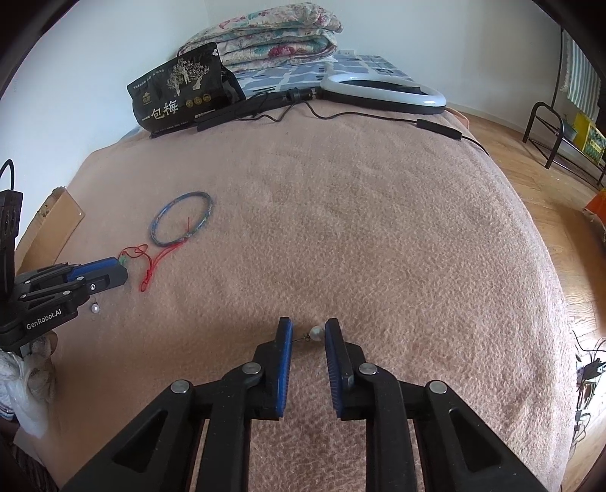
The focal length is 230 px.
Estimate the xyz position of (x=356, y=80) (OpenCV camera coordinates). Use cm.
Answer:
(11.9, -42.0, 40.3)

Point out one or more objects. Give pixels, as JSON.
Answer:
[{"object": "ring light", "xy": [383, 93]}, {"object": "bangle", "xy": [181, 218]}]

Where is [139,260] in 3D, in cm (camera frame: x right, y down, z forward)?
(-15.2, -0.2, 17.6)

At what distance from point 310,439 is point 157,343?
117 mm

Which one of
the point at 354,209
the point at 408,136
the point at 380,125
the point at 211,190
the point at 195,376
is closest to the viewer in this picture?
the point at 195,376

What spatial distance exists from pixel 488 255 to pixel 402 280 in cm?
8.2

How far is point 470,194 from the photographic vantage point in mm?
176

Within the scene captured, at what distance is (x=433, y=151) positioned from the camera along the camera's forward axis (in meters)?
0.220

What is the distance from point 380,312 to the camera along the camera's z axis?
0.428ft

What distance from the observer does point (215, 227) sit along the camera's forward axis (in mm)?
184

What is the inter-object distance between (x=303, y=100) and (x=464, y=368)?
43.3cm

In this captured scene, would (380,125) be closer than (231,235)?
No

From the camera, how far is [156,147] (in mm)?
336

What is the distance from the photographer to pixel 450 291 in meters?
0.131

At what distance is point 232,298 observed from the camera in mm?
146

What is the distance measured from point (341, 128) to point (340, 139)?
37 millimetres

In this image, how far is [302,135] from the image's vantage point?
26.2 centimetres

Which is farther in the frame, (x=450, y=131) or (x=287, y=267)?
(x=450, y=131)
